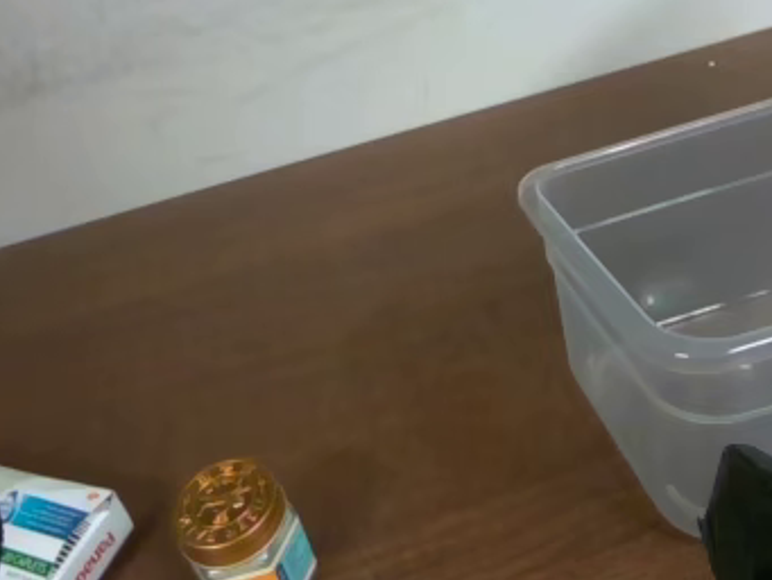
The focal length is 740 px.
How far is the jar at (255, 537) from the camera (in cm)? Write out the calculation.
Physical size ≈ 3.9 cm
Edge pixels: (195, 571), (296, 514)
Size in pixels = √((296 − 195)² + (571 − 514)²) = 116 px
Depth = focal length × physical size / size in pixels = 740 × 3.9 / 116 = 24.9 cm
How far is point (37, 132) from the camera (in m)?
0.58
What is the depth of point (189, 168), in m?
0.62
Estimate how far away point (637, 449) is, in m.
0.28
